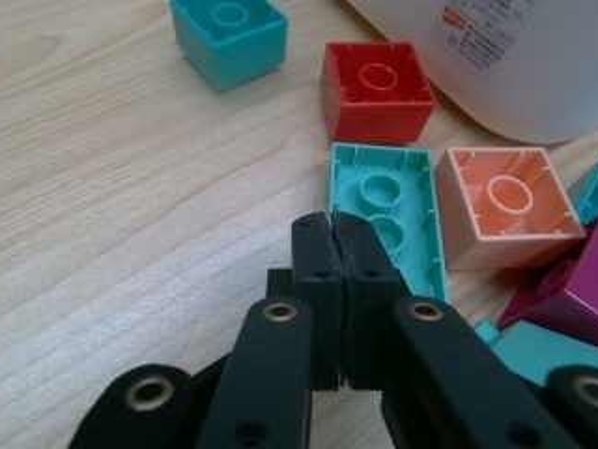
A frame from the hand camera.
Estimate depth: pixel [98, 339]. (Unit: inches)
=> 4.2 inches.
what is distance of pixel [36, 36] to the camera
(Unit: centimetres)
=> 16.1 centimetres.
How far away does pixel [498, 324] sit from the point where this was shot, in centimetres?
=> 11.8 centimetres.
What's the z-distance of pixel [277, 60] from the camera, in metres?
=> 0.158 metres.
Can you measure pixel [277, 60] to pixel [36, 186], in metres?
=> 0.097 metres.
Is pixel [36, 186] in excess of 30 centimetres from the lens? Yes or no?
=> No.
